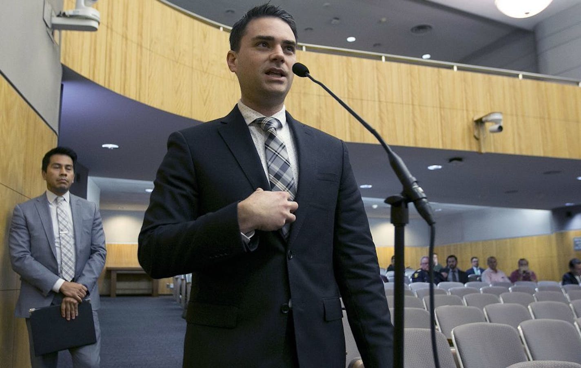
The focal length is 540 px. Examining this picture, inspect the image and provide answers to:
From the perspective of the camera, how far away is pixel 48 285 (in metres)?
3.05

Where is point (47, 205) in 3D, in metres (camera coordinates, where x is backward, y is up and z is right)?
(-3.29, -0.13, -1.47)

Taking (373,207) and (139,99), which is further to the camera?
(373,207)

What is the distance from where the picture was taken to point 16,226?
320cm

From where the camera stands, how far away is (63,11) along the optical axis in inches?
181

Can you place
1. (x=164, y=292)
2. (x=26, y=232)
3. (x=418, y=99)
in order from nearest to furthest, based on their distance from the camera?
(x=26, y=232), (x=418, y=99), (x=164, y=292)

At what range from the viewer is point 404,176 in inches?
38.6

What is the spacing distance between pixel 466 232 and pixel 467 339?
56.4ft

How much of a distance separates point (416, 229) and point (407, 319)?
58.2 ft

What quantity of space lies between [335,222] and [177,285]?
1226 centimetres

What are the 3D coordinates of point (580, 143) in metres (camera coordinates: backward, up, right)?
(-9.43, 0.69, 5.02)

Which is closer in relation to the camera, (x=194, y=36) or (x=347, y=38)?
(x=194, y=36)

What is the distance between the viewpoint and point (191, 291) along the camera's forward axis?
1.35m

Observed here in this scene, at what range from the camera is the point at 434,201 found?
14195 millimetres

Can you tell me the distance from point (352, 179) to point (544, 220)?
1608cm

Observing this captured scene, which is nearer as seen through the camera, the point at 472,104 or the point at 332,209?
the point at 332,209

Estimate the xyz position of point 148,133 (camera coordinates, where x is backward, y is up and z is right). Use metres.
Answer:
(-7.60, 0.70, -1.99)

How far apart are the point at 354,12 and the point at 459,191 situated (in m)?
4.63

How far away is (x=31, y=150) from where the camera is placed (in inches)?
153

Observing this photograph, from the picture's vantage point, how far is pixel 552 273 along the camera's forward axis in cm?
1516

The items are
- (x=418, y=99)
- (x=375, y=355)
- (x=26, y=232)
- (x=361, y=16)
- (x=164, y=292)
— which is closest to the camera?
(x=375, y=355)

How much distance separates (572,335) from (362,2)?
30.3 feet

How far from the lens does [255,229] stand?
1186mm
